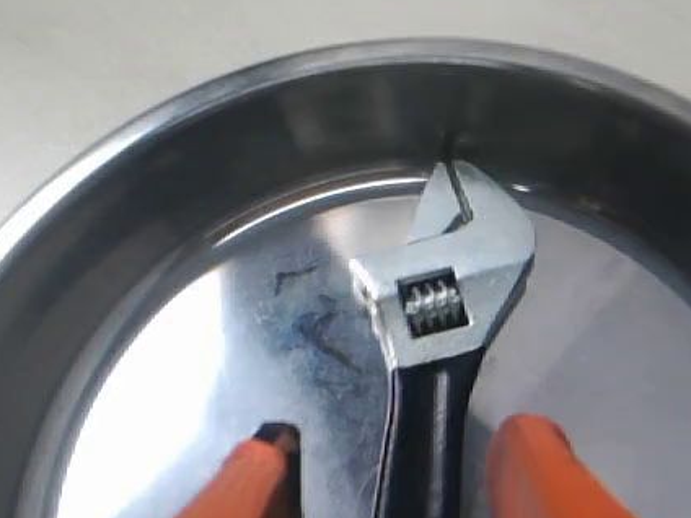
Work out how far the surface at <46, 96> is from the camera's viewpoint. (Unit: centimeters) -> That's 27 cm.
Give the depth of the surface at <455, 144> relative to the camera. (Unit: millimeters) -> The depth is 219 mm.
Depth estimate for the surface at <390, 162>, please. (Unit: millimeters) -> 224 mm.
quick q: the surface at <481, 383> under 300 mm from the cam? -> yes
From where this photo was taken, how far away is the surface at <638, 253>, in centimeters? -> The surface at <638, 253> sits about 21 cm away.
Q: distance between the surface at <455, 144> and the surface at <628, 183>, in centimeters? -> Roughly 5 cm in a straight line.
